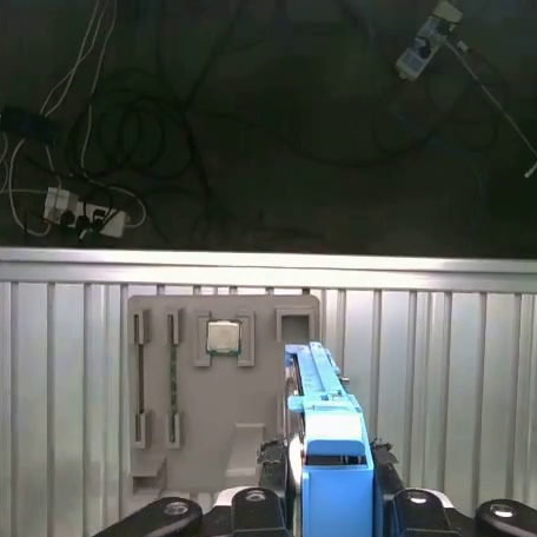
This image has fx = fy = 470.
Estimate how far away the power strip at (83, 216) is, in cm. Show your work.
True size ≈ 22.4 cm
Edge pixels: (45, 202), (123, 232)
Size in pixels = sqrt((123 - 45)^2 + (232 - 202)^2) = 84 px
Distance from the camera = focal length * true size / size in pixels = 470 * 22.4 / 84 = 125.3 cm
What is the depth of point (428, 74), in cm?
129.7
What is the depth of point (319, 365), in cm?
20.9
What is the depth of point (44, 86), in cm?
129.5
